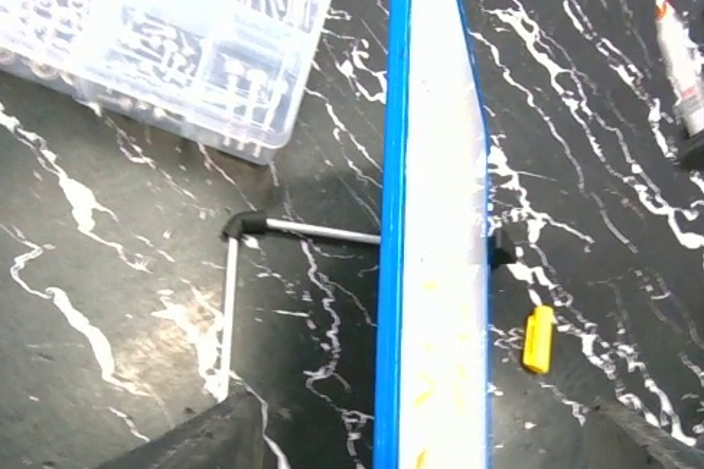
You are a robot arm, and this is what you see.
With respect to the gripper tips, the lateral displacement of the marker @ (698, 113) is 131 mm to the right.
Ignoring sideways offset, the marker @ (698, 113) is ahead of the fingertips along the gripper's pointing direction by 186 mm.
